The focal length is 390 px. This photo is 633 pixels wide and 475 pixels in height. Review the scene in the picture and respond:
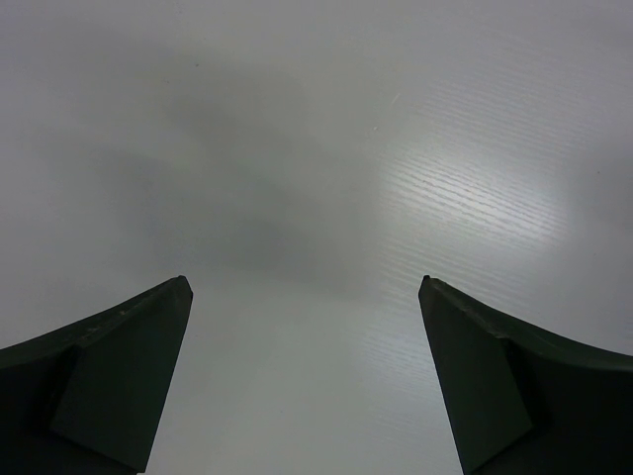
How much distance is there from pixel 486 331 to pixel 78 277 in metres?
0.275

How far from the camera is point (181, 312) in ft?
0.458

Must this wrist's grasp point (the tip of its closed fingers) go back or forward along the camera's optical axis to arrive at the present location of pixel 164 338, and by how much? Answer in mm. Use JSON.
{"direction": "back", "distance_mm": 25}

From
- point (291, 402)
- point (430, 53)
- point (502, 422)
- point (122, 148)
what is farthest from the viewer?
point (291, 402)

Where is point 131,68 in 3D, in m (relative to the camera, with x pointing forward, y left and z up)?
(0.241, 0.119, 0.106)

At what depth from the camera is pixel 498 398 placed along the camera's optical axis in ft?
0.275

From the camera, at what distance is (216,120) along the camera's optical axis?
0.802 ft

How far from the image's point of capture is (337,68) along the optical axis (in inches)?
9.25

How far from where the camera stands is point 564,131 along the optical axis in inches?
9.26

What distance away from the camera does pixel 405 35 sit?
9.03 inches

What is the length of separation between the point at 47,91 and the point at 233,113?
121 mm

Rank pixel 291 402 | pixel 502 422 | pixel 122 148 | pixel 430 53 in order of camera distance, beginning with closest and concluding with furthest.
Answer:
pixel 502 422 → pixel 430 53 → pixel 122 148 → pixel 291 402

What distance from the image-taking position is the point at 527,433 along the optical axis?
7.3 centimetres

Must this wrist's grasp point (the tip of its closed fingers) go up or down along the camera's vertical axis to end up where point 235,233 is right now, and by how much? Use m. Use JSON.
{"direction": "up", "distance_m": 0.022}

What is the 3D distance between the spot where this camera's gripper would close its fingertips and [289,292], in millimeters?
117

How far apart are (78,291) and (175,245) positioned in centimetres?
8.1

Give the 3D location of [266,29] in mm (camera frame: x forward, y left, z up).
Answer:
(233, 32, 126)

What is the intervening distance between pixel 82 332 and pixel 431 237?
0.208m

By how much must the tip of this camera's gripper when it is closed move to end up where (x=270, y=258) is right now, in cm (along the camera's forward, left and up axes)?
(11.1, 2.7, 0.5)

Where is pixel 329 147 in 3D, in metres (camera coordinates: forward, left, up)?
(0.244, -0.006, 0.057)

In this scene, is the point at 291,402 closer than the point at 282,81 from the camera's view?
No

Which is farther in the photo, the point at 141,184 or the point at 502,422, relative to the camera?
the point at 141,184

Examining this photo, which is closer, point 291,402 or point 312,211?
point 312,211

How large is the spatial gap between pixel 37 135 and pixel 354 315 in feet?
0.793

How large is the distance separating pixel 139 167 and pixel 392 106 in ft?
0.547

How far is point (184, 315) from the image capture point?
0.142 m

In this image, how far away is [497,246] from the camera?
25.1 cm
